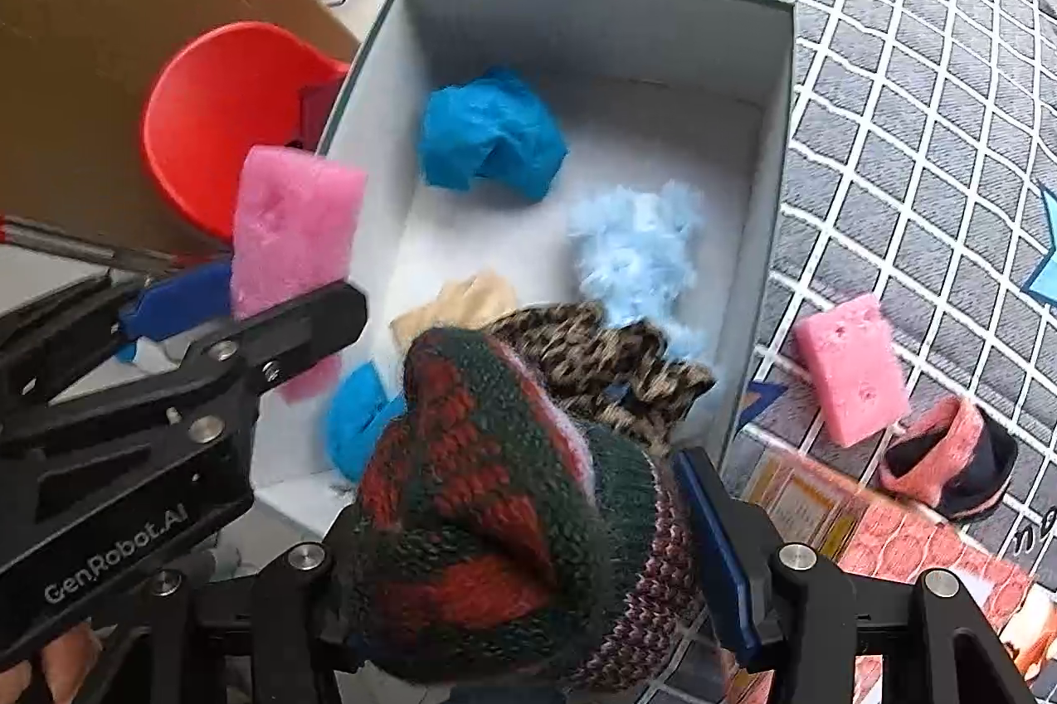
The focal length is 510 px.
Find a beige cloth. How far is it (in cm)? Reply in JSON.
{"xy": [467, 301], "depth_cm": 24.8}
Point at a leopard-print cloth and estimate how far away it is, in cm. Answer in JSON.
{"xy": [615, 364], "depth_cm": 18.8}
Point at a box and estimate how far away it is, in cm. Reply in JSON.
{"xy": [781, 131], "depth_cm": 17.7}
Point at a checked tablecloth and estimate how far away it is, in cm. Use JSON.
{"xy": [965, 90], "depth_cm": 23.3}
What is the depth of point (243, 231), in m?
0.132
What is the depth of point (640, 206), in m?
0.242
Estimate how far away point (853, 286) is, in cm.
24.6
